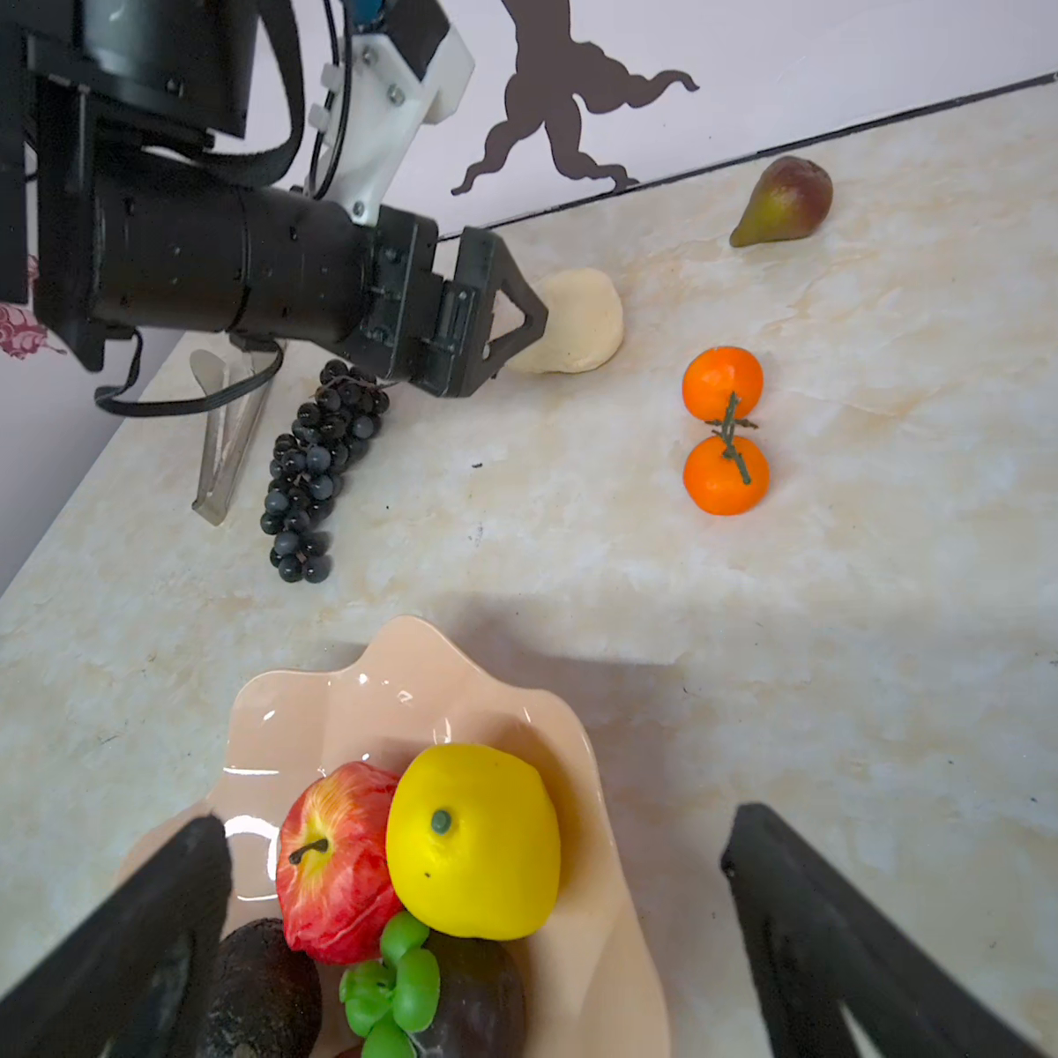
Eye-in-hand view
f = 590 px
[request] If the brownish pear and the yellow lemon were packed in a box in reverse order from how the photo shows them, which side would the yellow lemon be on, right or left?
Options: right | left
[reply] right
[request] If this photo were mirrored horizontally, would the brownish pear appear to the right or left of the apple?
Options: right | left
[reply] left
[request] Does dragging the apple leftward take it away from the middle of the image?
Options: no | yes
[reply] yes
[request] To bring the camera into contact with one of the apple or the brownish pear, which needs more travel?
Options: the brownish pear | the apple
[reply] the brownish pear
